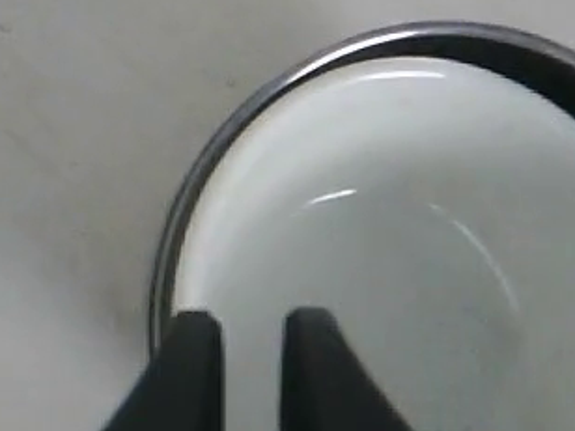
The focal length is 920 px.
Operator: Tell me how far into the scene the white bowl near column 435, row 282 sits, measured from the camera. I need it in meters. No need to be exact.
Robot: 0.25 meters
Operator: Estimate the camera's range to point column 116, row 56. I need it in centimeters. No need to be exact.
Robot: 27 centimeters
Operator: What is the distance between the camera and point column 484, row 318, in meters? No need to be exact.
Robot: 0.25 meters
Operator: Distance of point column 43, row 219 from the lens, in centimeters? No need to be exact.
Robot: 26 centimeters
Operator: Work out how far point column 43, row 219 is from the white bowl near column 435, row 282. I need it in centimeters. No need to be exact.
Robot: 11 centimeters
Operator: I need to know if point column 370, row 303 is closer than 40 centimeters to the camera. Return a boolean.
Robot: True
